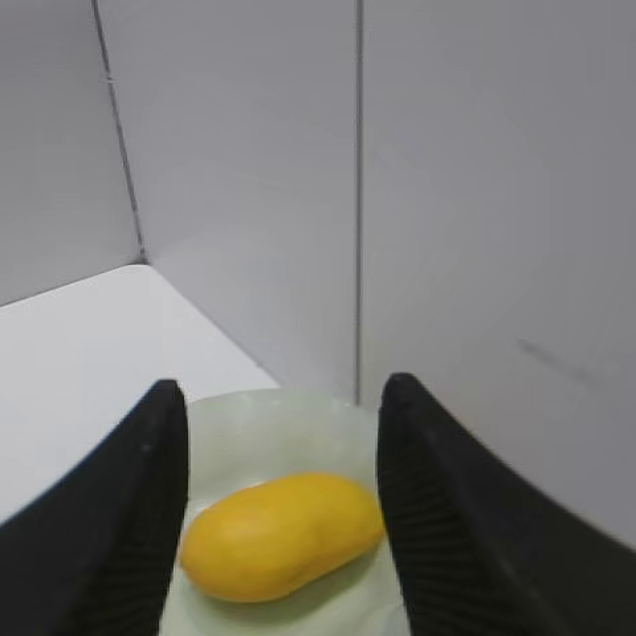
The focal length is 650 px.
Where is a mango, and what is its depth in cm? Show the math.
Location: (278, 537)
Edges: (192, 581), (365, 488)
Span in the image = √((365 - 192)² + (581 - 488)²) = 196 px
Real span ≈ 11.4 cm
Depth = focal length × real span / span in the image = 650 × 11.4 / 196 = 37.8 cm
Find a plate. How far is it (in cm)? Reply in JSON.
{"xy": [264, 429], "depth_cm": 46.6}
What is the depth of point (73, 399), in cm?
57.6
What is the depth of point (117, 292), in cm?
73.0
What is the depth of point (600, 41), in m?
0.23
